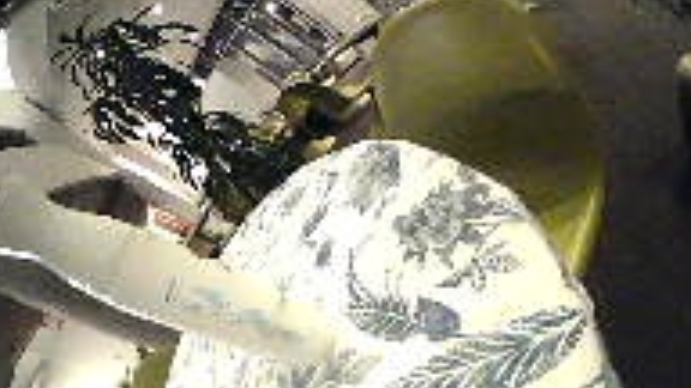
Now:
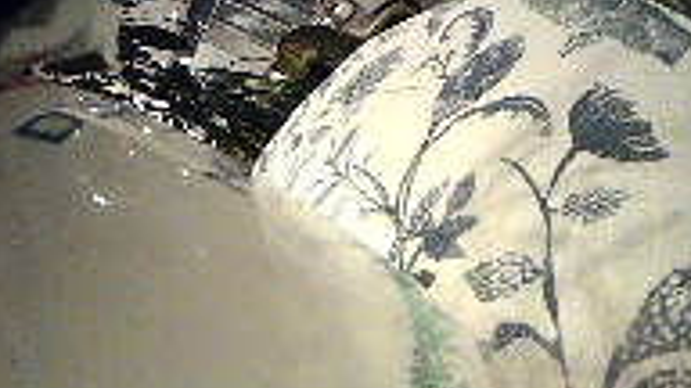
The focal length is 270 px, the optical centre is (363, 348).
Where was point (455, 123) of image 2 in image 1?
[298, 247]
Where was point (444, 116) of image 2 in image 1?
[298, 242]
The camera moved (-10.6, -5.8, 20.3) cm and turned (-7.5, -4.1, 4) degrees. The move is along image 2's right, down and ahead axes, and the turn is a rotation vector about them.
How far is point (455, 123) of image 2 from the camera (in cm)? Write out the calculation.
In image 1: (298, 247)
Lens distortion: too large to triangulate
Depth by eye: about 9.2 cm
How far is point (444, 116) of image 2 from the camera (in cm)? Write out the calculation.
In image 1: (298, 242)
Lens distortion: too large to triangulate
Depth by eye: about 9.7 cm
